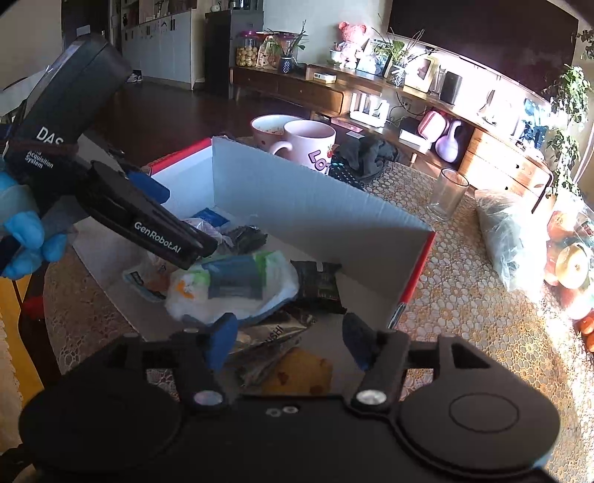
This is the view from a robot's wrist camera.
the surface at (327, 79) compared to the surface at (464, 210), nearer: the surface at (464, 210)
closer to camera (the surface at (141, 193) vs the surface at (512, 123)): the surface at (141, 193)
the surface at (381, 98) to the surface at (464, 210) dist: 59 in
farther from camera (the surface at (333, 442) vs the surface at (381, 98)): the surface at (381, 98)
